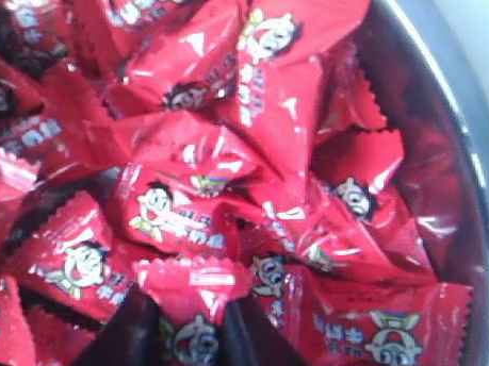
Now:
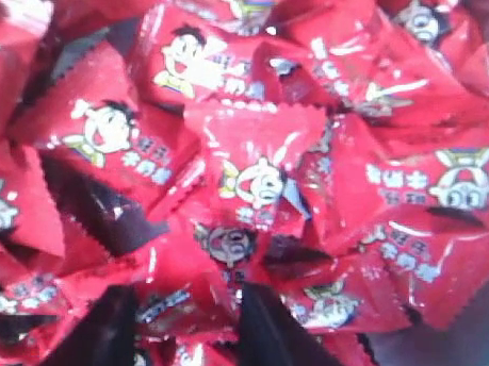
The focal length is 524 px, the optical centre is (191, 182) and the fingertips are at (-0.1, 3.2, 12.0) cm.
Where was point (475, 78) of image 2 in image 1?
[404, 247]
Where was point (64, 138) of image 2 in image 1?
[46, 273]
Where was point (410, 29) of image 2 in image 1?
[346, 202]
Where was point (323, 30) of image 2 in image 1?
[271, 197]
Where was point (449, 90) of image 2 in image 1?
[376, 261]
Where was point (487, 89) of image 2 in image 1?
[415, 258]
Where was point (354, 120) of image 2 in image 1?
[302, 272]
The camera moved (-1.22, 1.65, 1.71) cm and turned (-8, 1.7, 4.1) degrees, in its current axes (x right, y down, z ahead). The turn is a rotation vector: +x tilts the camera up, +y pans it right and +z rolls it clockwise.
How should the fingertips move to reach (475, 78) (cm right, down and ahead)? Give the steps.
Match in image 1: (404, 247)
Lens distortion: small
Without the rotation = (404, 247) rotated by (8, -1.7, -4.1) degrees = (386, 159)
Disparity in x = 386 - 475 = -89 px
Pixels from centre = 386 - 191 = 195 px
Depth = (focal length * move right - pixels from centre * move ahead) / disparity = (524 * (-1.22) - 195 * 1.71) / (-89) = (-639.28 - 333.45) / (-89) = -972.73 / (-89) = 10.9 cm
Right of the camera = (x - centre x) * depth / focal length = (475 - 191) * 10.9 / 524 = 5.9 cm
Down from the camera = (y - centre y) * depth / focal length = (78 - 182) * 10.9 / 524 = -2.2 cm
Offset = (right, down, depth) - fingertips = (5.9, -2.2, 10.9) - (-0.1, 3.2, 12.0) = (6.0, -5.4, -1.1) cm
Would the fingertips close on that exact spot? no
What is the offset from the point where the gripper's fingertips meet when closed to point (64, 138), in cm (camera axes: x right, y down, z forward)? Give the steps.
Match in image 1: (46, 273)
Lens distortion: small
Without the rotation = (46, 273) rotated by (8, -1.7, -4.1) degrees = (36, 210)
Disparity in y = 210 - 138 = 72 px
Pixels from centre = 210 - 182 = 28 px
Depth = (focal length * move down - pixels from centre * move ahead) / disparity = (524 * 1.65 - 28 * 1.71) / 72 = (864.6 - 47.88) / 72 = 816.72 / 72 = 11.3 cm
Right of the camera = (x - centre x) * depth / focal length = (64 - 191) * 11.3 / 524 = -2.7 cm
Down from the camera = (y - centre y) * depth / focal length = (138 - 182) * 11.3 / 524 = -0.9 cm
Offset = (right, down, depth) - fingertips = (-2.7, -0.9, 11.3) - (-0.1, 3.2, 12.0) = (-2.6, -4.1, -0.7) cm
Would the fingertips close on that exact spot? no
